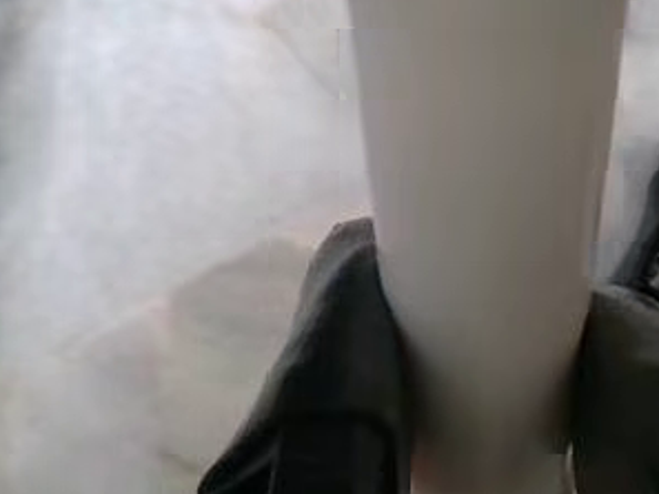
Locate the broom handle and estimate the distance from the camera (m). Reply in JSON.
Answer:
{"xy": [478, 145], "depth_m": 0.067}

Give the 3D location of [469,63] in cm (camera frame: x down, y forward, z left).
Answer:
(-1.3, 6.2, -1.0)

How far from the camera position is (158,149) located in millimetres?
647

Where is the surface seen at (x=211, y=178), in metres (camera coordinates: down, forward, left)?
(-0.047, 0.639, 0.081)

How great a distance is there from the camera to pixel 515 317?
77 mm

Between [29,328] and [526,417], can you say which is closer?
[526,417]

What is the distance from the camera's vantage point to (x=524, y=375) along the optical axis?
8.3cm

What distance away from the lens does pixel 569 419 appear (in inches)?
3.47

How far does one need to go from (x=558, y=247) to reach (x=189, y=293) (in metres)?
0.575

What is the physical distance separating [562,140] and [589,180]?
0.011 meters

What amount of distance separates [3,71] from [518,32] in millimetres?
662

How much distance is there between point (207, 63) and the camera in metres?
0.642

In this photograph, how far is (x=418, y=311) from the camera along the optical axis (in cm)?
8.3

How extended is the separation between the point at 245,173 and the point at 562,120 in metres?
0.570

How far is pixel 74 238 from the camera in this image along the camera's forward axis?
65.8 cm

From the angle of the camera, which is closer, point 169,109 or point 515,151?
point 515,151

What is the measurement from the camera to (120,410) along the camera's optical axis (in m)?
0.637
